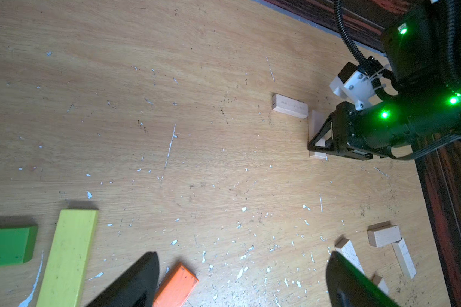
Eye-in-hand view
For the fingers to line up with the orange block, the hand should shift seventy-two millimetres to the left.
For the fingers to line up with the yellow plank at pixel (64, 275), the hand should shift one hundred sixty-five millimetres to the left.
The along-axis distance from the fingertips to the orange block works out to fifty-nine millimetres.
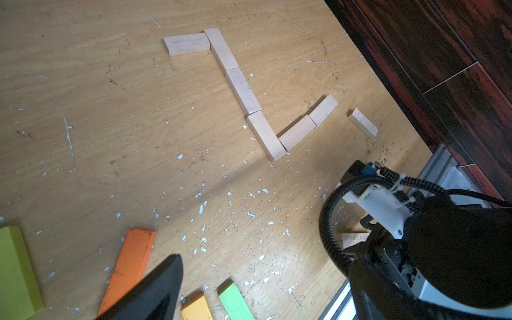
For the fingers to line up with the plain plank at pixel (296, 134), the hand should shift sixty-six millimetres to the right.
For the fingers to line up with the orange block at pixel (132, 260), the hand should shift one hundred fifty-four millimetres to the left.
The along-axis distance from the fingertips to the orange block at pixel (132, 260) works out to seventy-eight millimetres.
